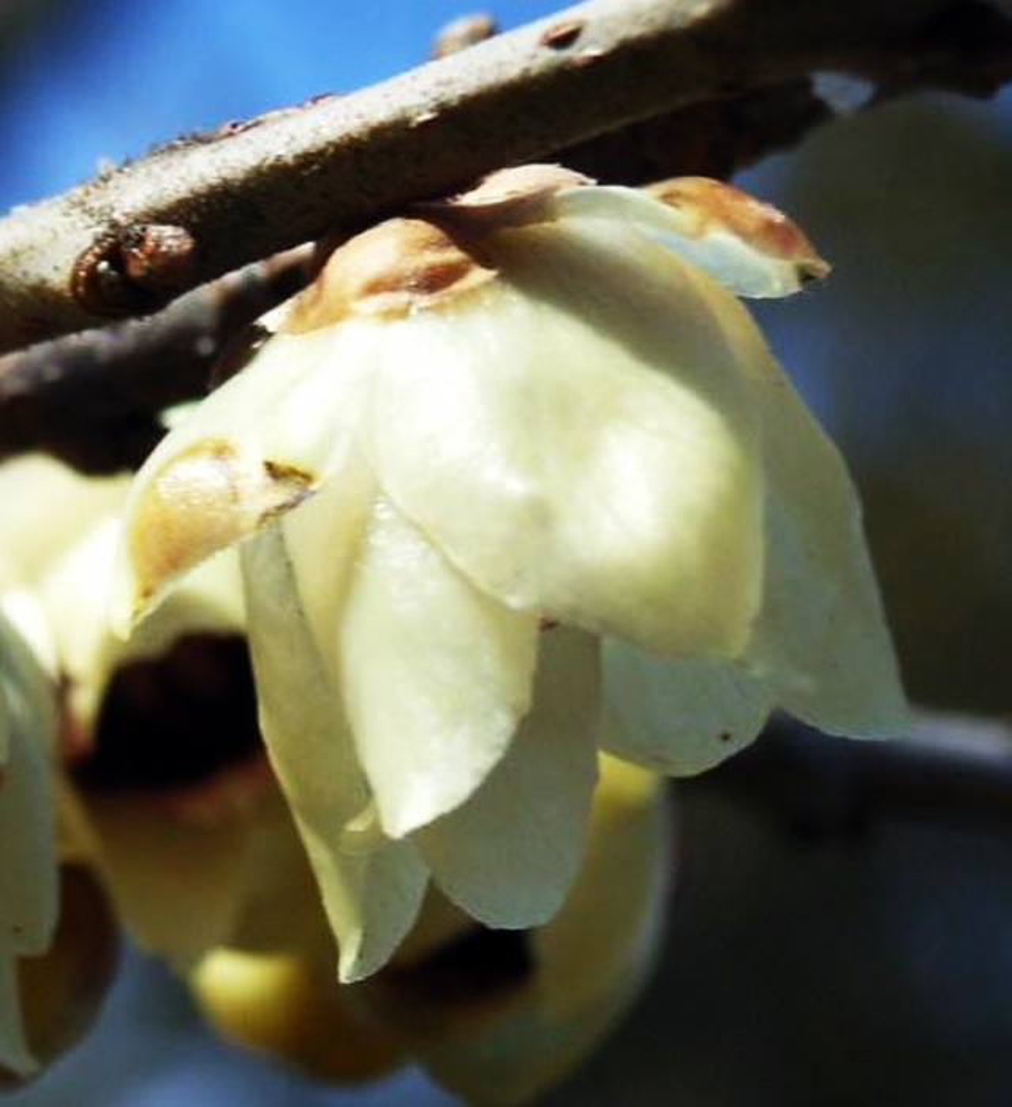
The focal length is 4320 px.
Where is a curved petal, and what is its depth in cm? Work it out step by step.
Pixel: (324, 770)
Edge pixels: (252, 540), (385, 960)
Apparent span = sqrt((385 - 252)^2 + (960 - 540)^2) = 441 px
True span ≈ 1.2 cm
Depth = focal length * true span / apparent span = 4320 * 1.2 / 441 = 11.8 cm
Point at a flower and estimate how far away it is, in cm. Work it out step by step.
Pixel: (514, 533)
Edge pixels: (312, 862), (736, 192)
Apparent span = sqrt((736 - 312)^2 + (862 - 192)^2) = 793 px
True span ≈ 2.2 cm
Depth = focal length * true span / apparent span = 4320 * 2.2 / 793 = 12.0 cm
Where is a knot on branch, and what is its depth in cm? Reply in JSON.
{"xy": [133, 269], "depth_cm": 12.0}
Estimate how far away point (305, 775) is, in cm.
12.2
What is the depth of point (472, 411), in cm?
11.9
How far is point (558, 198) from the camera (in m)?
0.122
